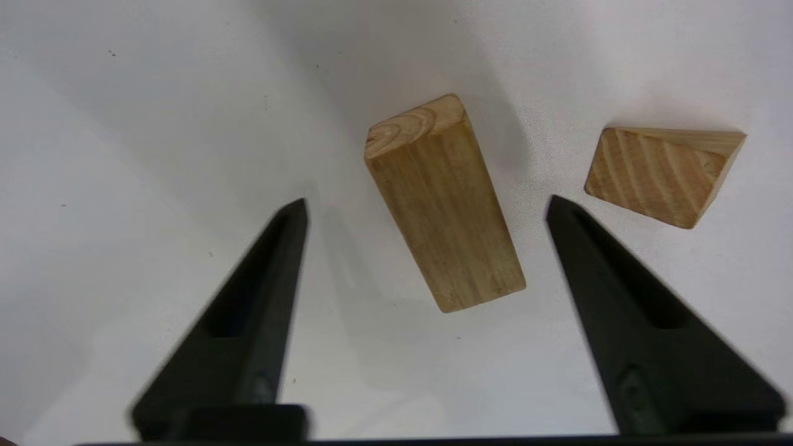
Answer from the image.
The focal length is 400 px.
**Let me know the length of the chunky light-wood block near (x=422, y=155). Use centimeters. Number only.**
6.4

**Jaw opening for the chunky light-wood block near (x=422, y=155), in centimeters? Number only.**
2.8

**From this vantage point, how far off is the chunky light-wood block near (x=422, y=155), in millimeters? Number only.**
103

